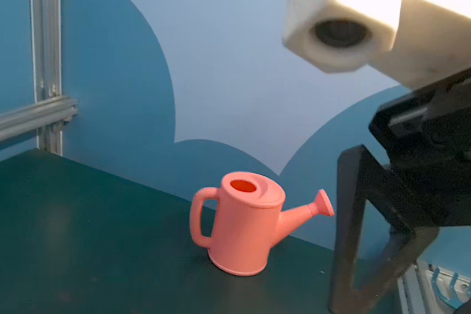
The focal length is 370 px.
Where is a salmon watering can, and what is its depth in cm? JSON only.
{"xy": [252, 224], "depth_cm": 48.9}
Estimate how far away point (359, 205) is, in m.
0.18
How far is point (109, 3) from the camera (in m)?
0.60
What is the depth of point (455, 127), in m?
0.15
